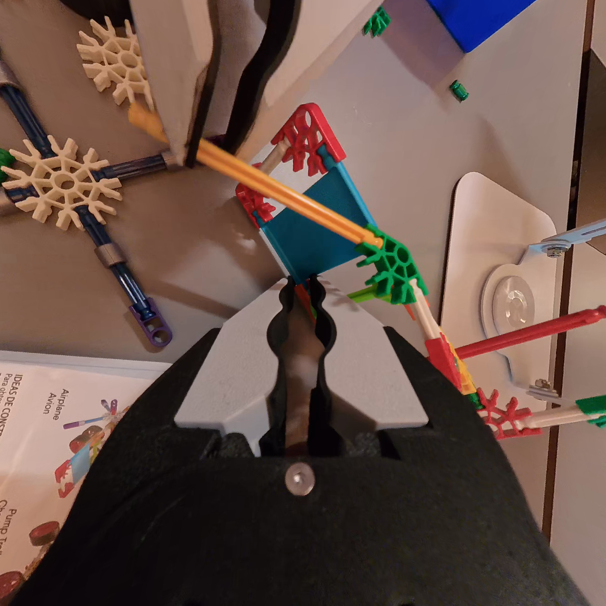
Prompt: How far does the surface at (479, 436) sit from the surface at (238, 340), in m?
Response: 0.07 m

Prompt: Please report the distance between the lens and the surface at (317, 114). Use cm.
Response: 9 cm

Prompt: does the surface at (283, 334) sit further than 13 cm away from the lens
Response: no

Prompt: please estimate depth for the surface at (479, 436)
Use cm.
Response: 6 cm

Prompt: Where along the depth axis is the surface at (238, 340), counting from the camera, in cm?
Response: 9 cm

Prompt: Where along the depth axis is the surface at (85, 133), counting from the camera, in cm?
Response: 12 cm

